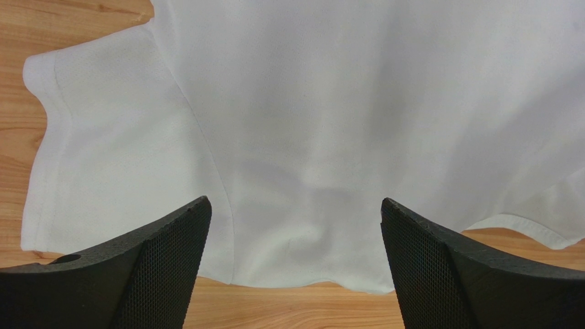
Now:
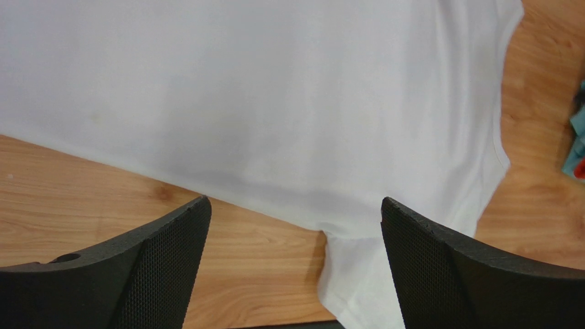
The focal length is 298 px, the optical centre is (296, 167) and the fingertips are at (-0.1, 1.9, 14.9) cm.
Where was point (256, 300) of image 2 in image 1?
[323, 322]
